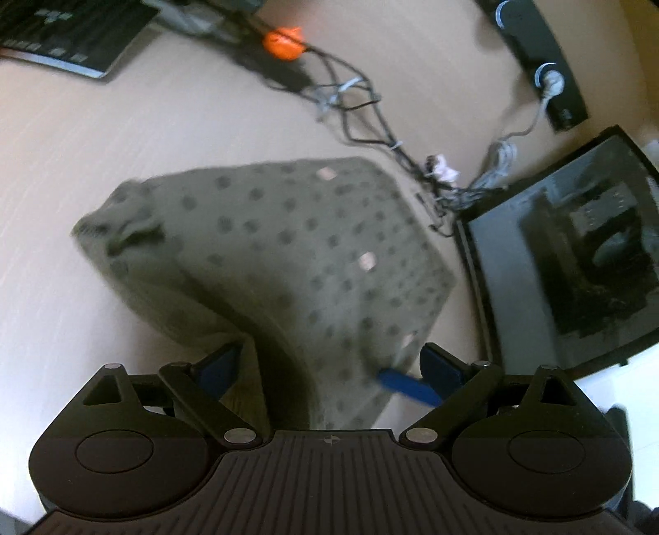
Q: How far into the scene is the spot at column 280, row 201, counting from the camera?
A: 20.6 centimeters.
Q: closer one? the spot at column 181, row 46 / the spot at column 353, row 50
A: The spot at column 181, row 46.
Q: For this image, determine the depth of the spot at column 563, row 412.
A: 5.4 centimeters.
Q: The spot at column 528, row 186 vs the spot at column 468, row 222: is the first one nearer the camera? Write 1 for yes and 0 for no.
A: 1
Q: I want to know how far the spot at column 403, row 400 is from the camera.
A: 27.3 centimeters.
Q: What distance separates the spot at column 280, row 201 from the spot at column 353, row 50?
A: 33.3 centimeters.
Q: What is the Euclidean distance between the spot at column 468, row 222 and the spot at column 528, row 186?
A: 14.2 centimeters.
